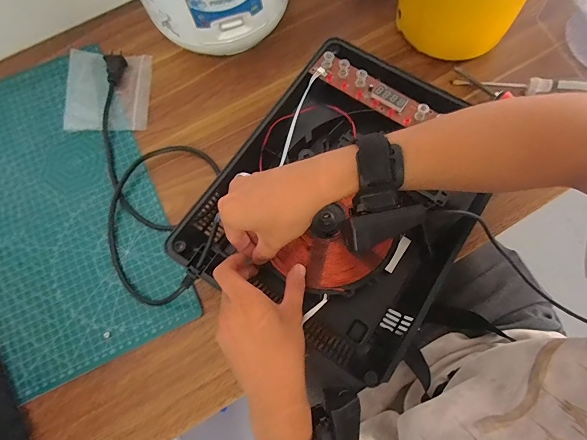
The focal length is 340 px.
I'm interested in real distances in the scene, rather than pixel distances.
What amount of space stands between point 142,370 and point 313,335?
7.90 inches

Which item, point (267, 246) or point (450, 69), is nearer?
point (267, 246)

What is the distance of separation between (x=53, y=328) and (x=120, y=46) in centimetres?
40.4

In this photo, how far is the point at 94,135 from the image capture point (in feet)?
1.639

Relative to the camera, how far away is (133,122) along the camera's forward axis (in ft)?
1.648

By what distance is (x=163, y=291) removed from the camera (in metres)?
0.415

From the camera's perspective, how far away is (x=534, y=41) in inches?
19.21

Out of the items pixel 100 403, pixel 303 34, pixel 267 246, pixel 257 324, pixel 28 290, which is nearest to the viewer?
pixel 257 324

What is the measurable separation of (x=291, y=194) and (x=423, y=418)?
0.250 m

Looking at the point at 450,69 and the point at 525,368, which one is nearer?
the point at 525,368

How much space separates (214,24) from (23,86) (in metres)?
0.307

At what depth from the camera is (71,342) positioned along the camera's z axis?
1.331 feet

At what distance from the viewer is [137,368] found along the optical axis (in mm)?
390

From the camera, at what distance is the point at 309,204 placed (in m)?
0.271

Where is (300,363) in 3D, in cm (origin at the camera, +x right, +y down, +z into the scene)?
(0.7, 12.2, 28.0)

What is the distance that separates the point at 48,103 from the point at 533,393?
686mm

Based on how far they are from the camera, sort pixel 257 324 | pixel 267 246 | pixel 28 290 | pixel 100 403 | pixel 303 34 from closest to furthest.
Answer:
pixel 257 324
pixel 267 246
pixel 100 403
pixel 28 290
pixel 303 34

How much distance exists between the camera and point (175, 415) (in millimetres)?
370

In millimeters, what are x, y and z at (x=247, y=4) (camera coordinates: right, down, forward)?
(-54, -264, 448)

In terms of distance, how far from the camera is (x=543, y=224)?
0.519 metres

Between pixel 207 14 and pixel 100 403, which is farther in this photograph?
pixel 207 14

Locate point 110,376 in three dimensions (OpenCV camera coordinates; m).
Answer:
(-0.203, 0.178, 0.389)

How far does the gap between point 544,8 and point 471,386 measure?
0.537 meters
